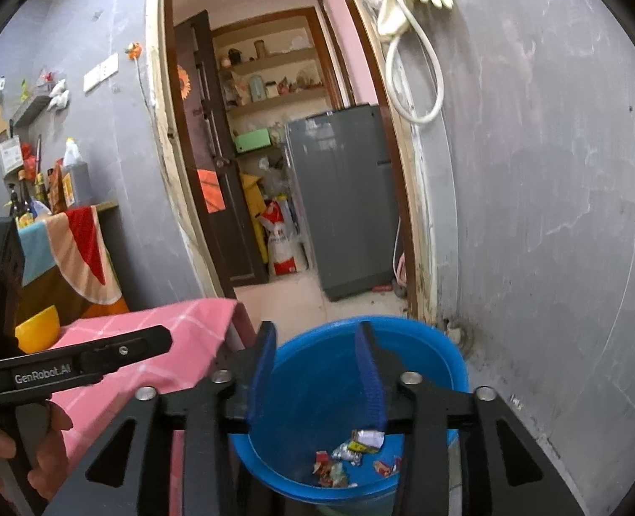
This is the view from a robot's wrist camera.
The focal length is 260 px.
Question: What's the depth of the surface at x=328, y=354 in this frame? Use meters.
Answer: 0.37 meters

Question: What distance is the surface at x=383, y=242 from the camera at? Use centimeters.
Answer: 116 centimeters

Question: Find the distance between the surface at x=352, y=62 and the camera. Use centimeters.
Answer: 128 centimeters

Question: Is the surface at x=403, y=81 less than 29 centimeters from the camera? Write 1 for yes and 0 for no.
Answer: 0

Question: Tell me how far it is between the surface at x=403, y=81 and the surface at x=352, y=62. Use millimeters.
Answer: 996 millimeters

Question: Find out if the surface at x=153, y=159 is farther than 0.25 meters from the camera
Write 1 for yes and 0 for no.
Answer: 1

